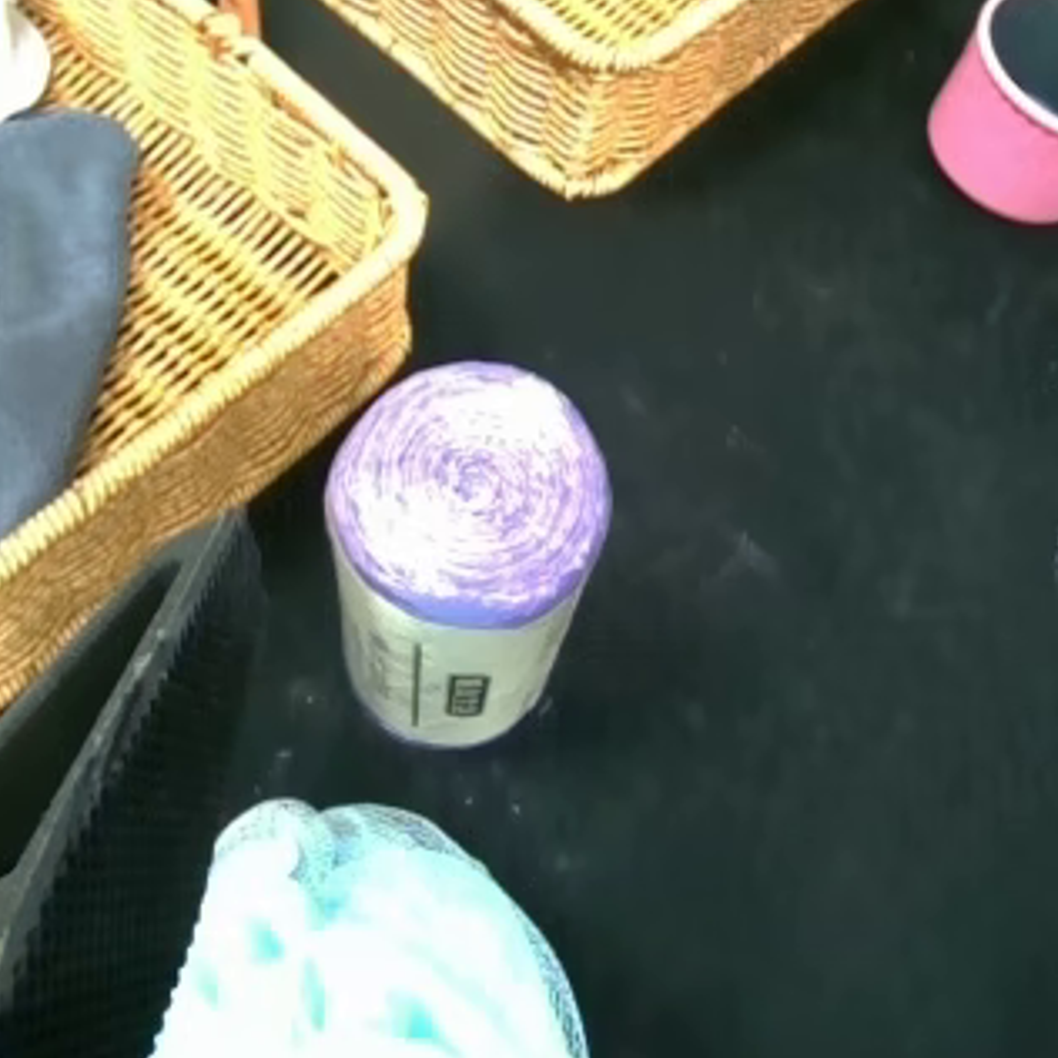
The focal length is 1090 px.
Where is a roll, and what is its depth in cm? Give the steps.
Pixel: (470, 503)
Edge pixels: (337, 570), (603, 537)
Span in pixels = sqrt((603 - 337)^2 + (570 - 537)^2) = 268 px
Physical span ≈ 5.9 cm
Depth = focal length * physical span / span in pixels = 1090 * 5.9 / 268 = 24.0 cm
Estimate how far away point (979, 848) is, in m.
0.34
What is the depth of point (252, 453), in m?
0.33
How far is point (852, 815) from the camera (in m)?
0.34
